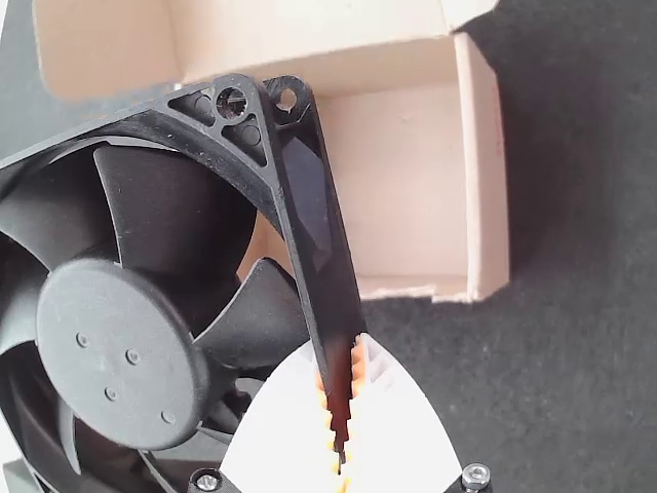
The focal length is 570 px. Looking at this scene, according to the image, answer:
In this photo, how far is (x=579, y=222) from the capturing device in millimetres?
304

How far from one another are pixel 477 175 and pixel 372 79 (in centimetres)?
10.9

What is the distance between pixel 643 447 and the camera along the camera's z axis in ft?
0.934

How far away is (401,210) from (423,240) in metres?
0.024

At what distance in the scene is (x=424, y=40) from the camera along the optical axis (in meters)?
0.247

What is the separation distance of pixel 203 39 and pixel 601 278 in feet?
0.887

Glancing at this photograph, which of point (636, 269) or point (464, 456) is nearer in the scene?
point (636, 269)

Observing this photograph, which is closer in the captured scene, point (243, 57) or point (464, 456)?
point (243, 57)

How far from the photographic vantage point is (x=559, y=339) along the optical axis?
0.311 meters

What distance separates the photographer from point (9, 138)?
1.839 feet

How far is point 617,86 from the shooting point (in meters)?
0.287

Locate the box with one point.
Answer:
[412, 185]

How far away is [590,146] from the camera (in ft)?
0.978

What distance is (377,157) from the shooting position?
35.7 centimetres

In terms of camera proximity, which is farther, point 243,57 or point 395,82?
point 395,82

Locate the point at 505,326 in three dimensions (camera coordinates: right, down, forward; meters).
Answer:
(0.102, 0.041, 0.326)

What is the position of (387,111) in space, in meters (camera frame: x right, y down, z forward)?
(0.033, -0.094, 0.352)

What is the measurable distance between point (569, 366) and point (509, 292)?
0.060 meters
